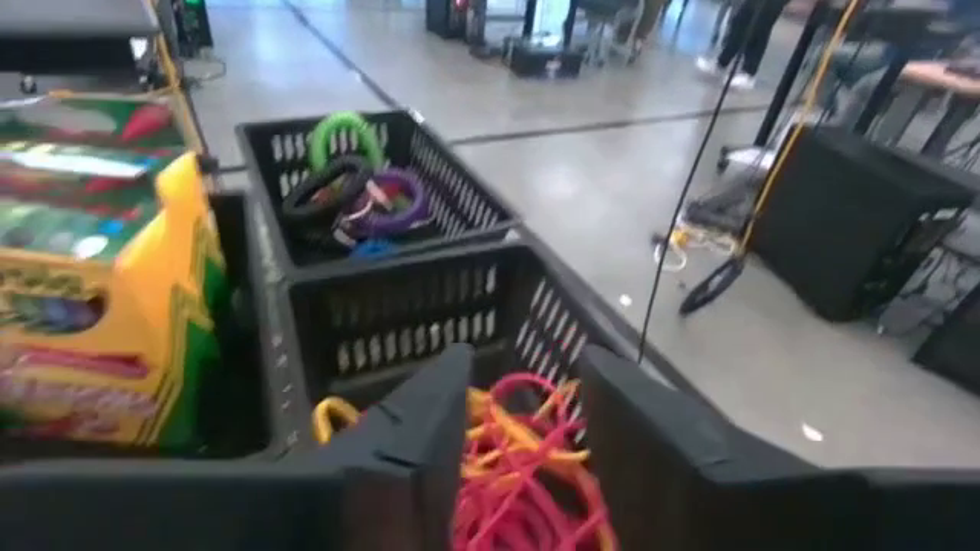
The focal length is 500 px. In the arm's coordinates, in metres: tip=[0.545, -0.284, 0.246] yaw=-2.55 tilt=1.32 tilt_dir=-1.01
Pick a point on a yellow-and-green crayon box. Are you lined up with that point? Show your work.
Yellow-and-green crayon box: pixel (114, 290)
Spot straight below the gripper: (495, 528)
Error right in the picture ≈ -0.108 m
Error up in the picture ≈ 0.024 m
Picture right, in the arm's axes = (cos(yaw), sin(yaw)) = (cos(-2.55), sin(-2.55)) = (-0.830, -0.558)
Picture up, in the arm's axes = (-sin(yaw), cos(yaw)) = (0.558, -0.830)
Move = error right × picture right + error up × picture up = -0.108 × (-0.830, -0.558) + 0.024 × (0.558, -0.830) = (0.103, 0.040) m
New position = tip + move = (0.545, -0.284) + (0.103, 0.040) = (0.648, -0.244) m
Distance to move = √(0.103² + 0.040²) = 0.110 m
Lined up (within 0.02 m)? 0.110 ≥ 0.02, so no
